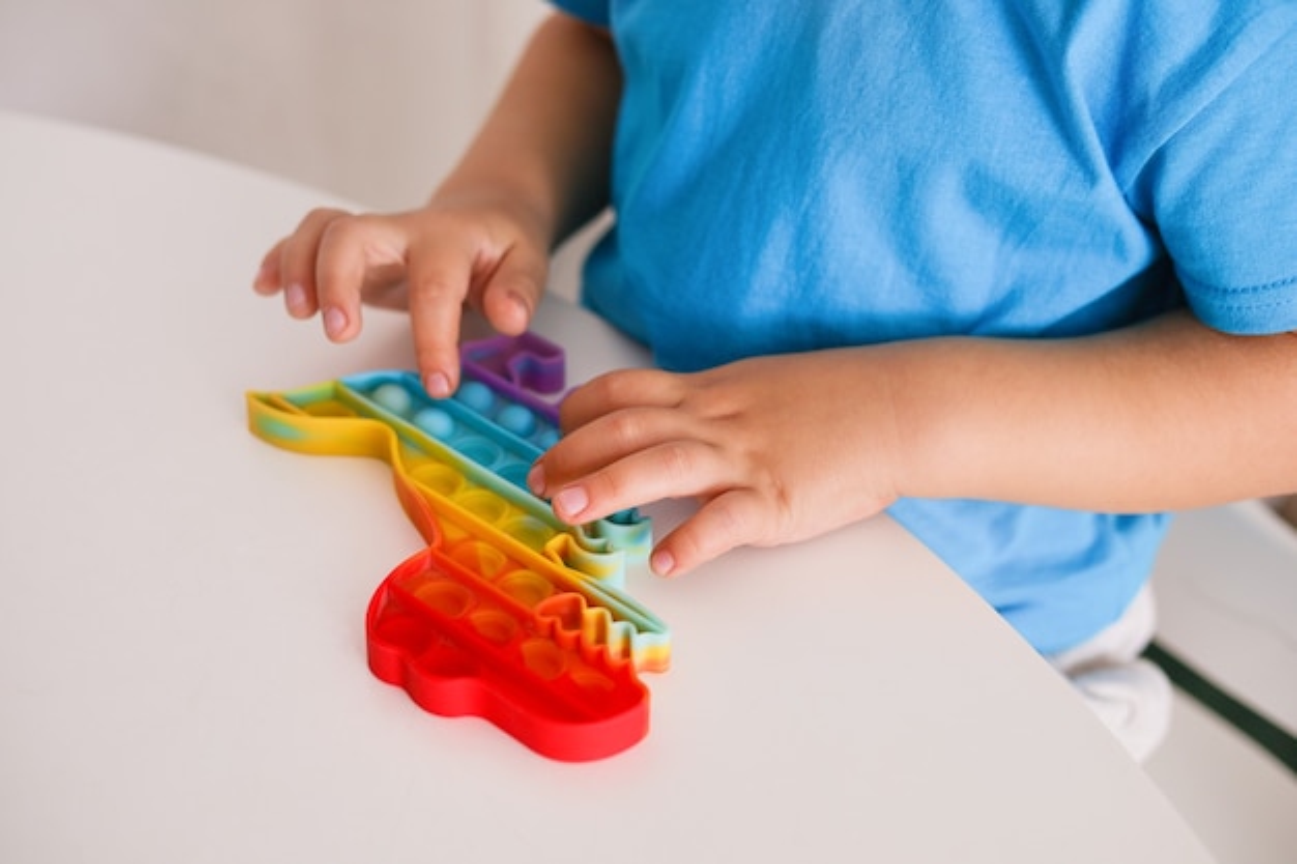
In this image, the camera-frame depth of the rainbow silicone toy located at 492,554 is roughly 61.4 centimetres.
